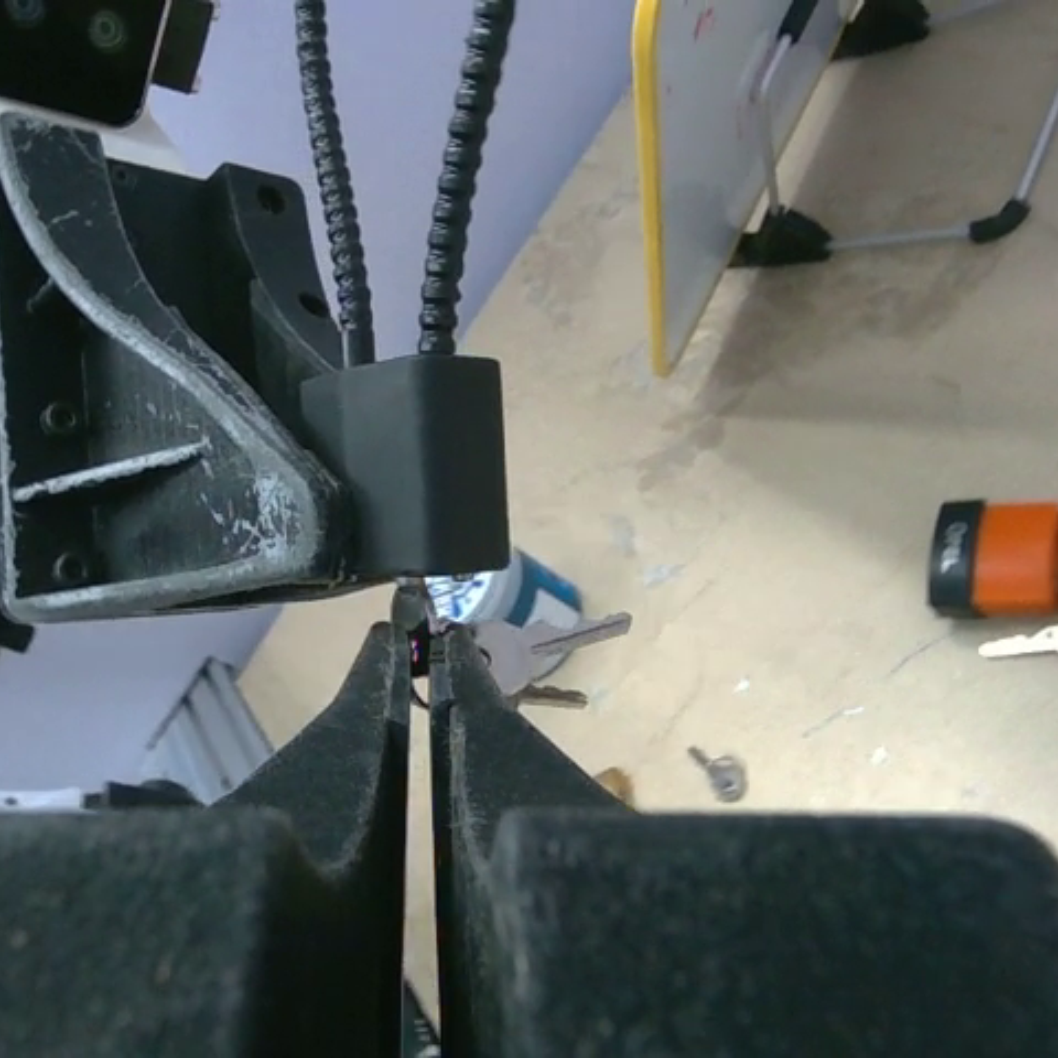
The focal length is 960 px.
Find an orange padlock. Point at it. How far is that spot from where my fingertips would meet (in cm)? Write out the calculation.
Where the fingertips would meet: at (421, 642), depth ≈ 15.0 cm
Orange padlock: at (1001, 541), depth ≈ 35.4 cm
Ahead = object depth − fingertip depth = 35.4 − 15.0 = 20.4 cm
Right of the fingertips ≈ 21.3 cm
Down from the fingertips ≈ -1.6 cm
Distance = √(ahead² + right² + down²) = √(20.4² + 21.3² + (-1.6)²) = 29.5 cm
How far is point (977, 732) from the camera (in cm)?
35.1
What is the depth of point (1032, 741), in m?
0.336
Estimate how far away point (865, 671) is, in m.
0.394
